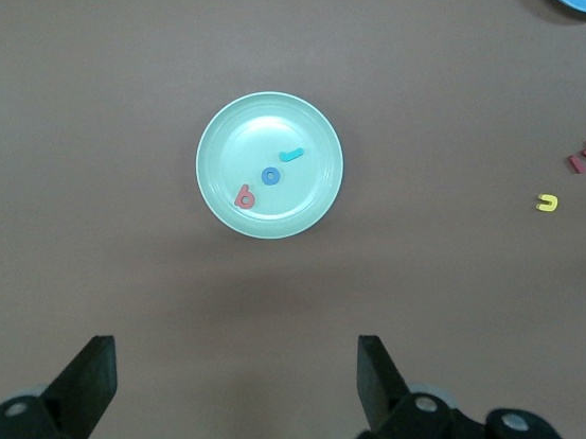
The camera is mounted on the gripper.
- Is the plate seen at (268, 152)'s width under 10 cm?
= no
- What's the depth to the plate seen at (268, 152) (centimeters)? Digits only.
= 57.0
